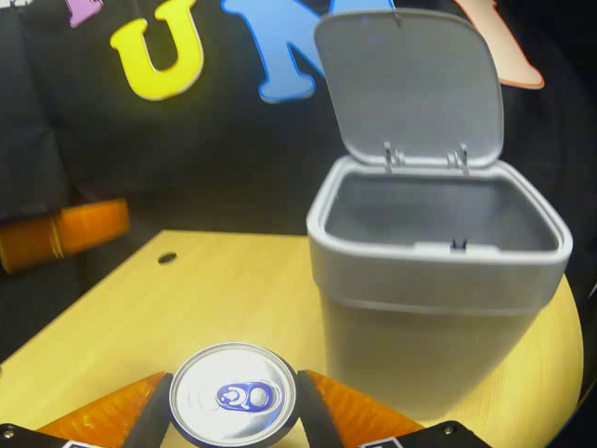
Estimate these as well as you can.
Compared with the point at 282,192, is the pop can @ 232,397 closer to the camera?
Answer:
yes
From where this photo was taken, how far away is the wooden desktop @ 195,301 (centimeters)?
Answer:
Maybe 53.2 cm.
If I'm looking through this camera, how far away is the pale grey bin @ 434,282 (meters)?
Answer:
Roughly 0.164 m.
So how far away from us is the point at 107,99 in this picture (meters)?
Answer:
The point at 107,99 sits about 0.589 m away.
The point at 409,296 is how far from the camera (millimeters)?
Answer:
Close to 174 mm.
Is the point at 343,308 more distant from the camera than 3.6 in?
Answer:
yes
